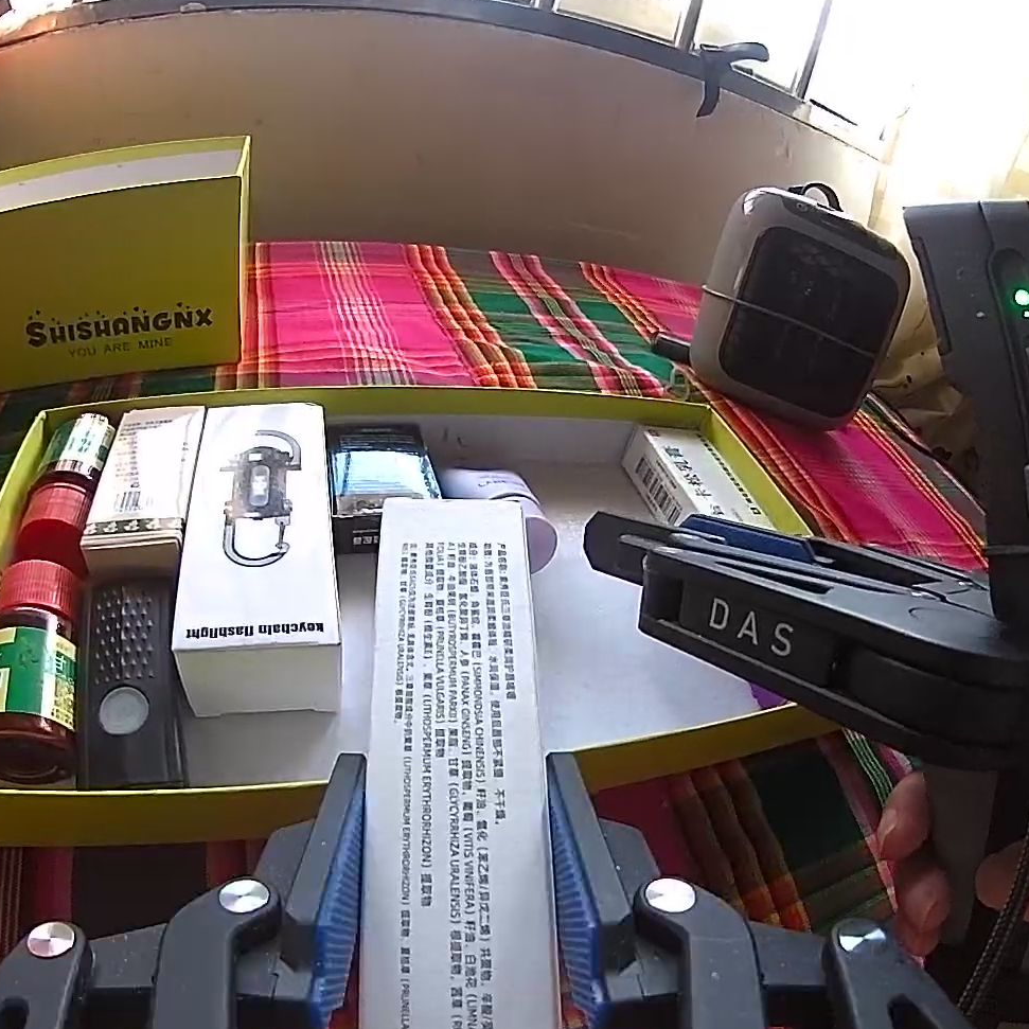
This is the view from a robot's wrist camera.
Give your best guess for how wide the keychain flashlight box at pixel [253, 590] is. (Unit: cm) 4 cm
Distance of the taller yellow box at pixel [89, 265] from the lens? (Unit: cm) 23 cm
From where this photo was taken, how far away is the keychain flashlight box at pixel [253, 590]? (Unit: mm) 158 mm
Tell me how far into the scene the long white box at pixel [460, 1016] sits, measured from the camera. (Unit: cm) 9 cm
